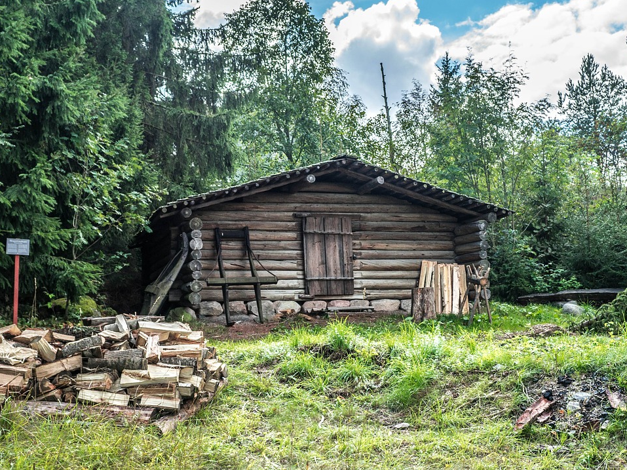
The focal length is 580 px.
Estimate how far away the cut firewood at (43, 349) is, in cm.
535.2
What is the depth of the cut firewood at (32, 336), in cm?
562.5
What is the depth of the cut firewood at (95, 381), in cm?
530.1
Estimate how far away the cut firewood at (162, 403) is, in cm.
516.4
